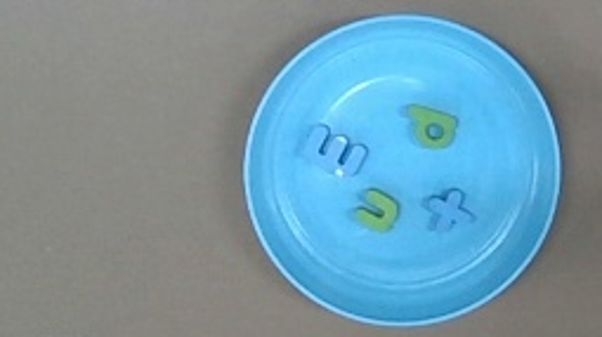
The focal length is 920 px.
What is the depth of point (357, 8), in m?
0.596
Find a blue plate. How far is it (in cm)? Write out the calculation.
Location: (404, 144)
Edge pixels: (244, 170), (560, 170)
Span in pixels = 560 - 244 = 316 px
Actual span ≈ 20.1 cm
Distance from the camera = focal length * actual span / span in pixels = 920 * 20.1 / 316 = 58.5 cm
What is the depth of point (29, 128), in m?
0.591
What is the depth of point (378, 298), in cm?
59.5
